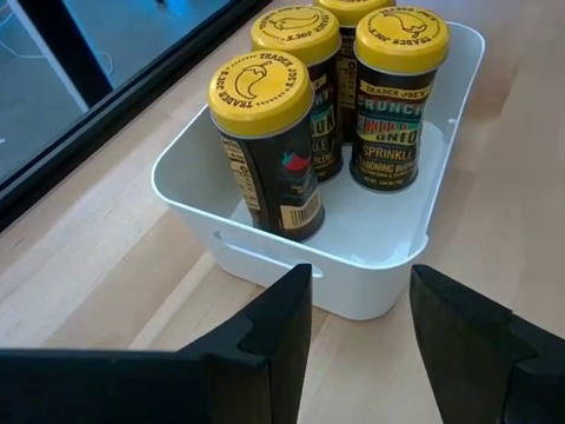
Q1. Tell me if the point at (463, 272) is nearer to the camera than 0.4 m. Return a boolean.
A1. True

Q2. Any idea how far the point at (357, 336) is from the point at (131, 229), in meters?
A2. Somewhere around 0.17 m.

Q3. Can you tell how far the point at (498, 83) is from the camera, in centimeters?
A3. Estimated at 33 cm.

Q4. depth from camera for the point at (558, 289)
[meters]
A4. That's 0.21 m.

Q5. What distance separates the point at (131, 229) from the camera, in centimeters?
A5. Somewhere near 28 cm.

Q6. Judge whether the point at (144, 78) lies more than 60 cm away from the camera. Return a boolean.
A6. False

